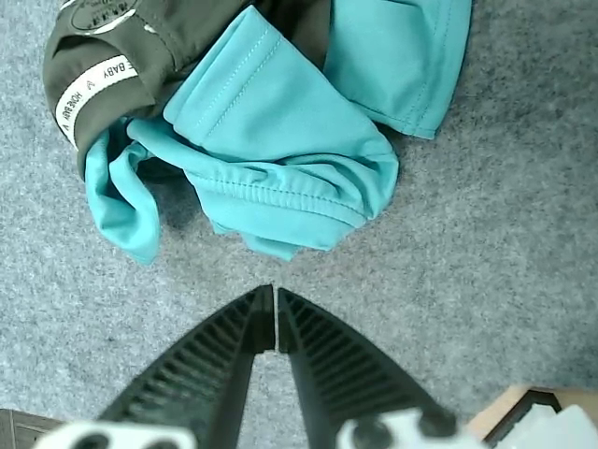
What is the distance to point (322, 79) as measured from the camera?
0.637ft

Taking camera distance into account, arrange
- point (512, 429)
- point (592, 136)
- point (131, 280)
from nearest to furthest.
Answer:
point (592, 136) → point (512, 429) → point (131, 280)

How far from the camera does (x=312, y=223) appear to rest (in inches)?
8.26

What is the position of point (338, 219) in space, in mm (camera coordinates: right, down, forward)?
(21, -3, 212)

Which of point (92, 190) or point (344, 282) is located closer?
point (92, 190)

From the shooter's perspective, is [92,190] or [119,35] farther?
[92,190]

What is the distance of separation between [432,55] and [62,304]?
30.4cm

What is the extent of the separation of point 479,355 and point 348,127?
15.3cm

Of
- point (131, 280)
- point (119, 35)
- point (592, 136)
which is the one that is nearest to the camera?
point (119, 35)

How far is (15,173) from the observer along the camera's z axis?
1.019 ft

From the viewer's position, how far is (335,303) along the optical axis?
0.870 ft

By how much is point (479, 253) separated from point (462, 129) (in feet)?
0.230

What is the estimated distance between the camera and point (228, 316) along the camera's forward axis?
0.115 metres

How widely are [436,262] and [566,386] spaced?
3.91 inches

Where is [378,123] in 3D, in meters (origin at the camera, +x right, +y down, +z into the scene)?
(0.046, -0.058, 0.239)

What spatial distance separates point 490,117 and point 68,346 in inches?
13.03

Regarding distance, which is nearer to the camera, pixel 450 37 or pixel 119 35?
pixel 119 35

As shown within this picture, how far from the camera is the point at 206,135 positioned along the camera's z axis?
201mm

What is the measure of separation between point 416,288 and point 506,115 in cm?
10.7

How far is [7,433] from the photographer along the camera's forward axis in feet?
4.512

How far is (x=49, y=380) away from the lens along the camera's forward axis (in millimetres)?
335

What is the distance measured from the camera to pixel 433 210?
0.791 ft

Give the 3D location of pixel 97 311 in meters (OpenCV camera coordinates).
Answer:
(-0.147, 0.063, 0.312)
